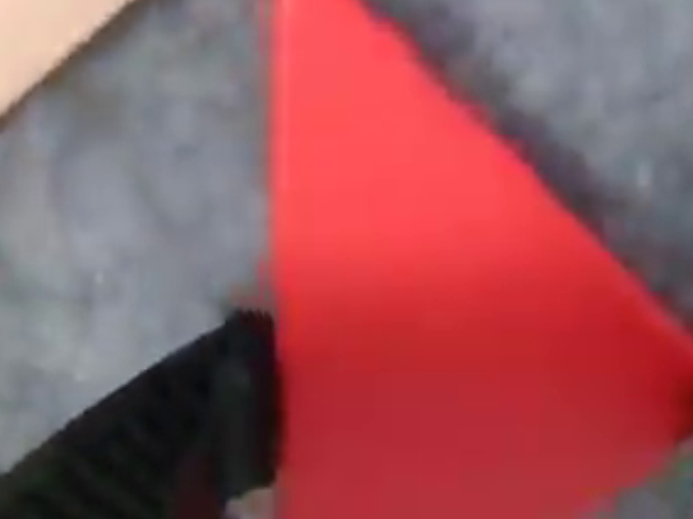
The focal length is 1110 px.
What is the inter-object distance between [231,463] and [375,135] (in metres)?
0.037

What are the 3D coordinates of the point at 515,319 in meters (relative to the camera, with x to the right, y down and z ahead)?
(0.018, 0.006, 0.117)

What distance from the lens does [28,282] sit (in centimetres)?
11.7

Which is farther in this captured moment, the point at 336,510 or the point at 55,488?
the point at 336,510

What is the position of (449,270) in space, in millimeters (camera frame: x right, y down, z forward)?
(10, 1, 114)

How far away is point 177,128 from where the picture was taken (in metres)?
0.110

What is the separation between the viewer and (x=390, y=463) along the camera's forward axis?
0.409 ft

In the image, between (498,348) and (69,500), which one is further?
(498,348)

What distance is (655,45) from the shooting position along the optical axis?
10.5 centimetres

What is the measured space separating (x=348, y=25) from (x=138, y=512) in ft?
0.153

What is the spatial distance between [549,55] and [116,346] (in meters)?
0.055

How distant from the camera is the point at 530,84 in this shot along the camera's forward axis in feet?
0.350

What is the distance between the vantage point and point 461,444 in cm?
12.4

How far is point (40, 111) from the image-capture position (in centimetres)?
10.9

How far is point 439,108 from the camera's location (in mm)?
105

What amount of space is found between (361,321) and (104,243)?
0.091 feet

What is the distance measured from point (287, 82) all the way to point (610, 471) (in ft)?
0.191

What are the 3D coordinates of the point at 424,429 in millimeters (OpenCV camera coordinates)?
(8, 18, 123)

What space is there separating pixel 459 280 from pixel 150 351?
0.034m

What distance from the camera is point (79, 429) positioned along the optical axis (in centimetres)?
10.5
